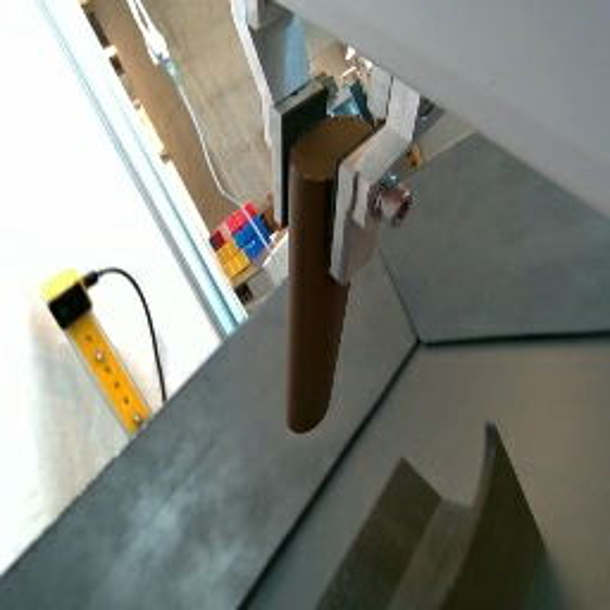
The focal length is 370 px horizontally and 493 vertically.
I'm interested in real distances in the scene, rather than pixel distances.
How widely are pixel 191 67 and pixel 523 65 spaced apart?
10.813ft

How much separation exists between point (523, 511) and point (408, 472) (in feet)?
0.312

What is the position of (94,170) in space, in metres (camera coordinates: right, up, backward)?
(-0.297, 0.150, -0.539)

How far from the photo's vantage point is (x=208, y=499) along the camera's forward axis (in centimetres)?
41.7

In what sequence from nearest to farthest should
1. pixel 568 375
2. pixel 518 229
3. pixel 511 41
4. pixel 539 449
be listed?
pixel 511 41 < pixel 539 449 < pixel 568 375 < pixel 518 229

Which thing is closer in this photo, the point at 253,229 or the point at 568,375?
the point at 568,375

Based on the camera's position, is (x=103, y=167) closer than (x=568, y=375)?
No

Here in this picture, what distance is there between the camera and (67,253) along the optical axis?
0.518 metres

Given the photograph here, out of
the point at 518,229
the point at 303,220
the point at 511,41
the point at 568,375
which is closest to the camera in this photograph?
the point at 511,41

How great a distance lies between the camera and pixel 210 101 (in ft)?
9.772

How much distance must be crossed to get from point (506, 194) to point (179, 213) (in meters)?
0.447

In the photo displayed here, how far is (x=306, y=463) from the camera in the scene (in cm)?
43.4

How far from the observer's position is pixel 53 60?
0.532 m

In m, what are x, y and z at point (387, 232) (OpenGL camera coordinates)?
(0.145, 0.092, -0.605)

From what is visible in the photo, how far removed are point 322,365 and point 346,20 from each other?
122mm

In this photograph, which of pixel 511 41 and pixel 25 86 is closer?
pixel 511 41

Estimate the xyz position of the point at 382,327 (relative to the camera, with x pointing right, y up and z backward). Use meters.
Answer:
(0.121, -0.021, -0.533)

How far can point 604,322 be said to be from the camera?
324mm

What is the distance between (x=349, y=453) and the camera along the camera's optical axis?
44.6 centimetres

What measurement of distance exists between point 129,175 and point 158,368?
0.733ft

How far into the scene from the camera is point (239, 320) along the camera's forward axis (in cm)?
61.1

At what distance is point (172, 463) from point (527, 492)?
1.184ft

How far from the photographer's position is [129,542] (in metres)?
0.397
